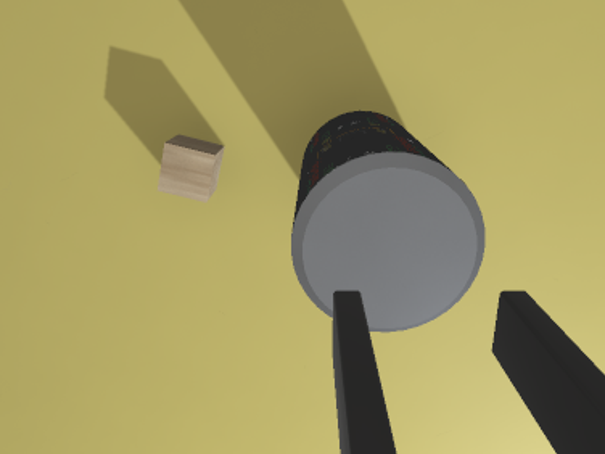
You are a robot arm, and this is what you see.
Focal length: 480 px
The can at 383,224 and the cube at 190,168 differ in depth, and the closer of them is the can.
Point 452,298 lies at roughly 16.4 cm from the camera.
The direct distance between the can at 383,224 and the cube at 190,168 works out to 13.0 cm.
The distance of point 586,97 from point 441,245 is about 16.5 cm.
